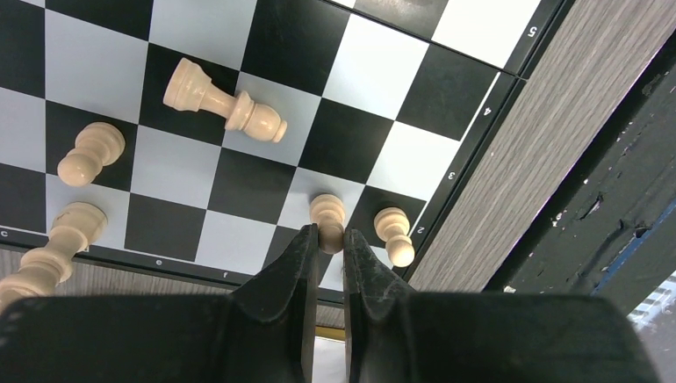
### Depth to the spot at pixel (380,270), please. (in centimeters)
About 9.7 centimeters from the camera.

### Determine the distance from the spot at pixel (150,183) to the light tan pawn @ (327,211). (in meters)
Around 0.074 meters.

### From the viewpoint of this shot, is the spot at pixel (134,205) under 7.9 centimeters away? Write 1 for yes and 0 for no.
0

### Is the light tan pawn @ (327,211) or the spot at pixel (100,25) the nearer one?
The spot at pixel (100,25) is the nearer one.

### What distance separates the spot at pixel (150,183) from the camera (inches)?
I'd estimate 6.2 inches.

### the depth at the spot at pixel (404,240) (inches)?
The depth is 6.3 inches.

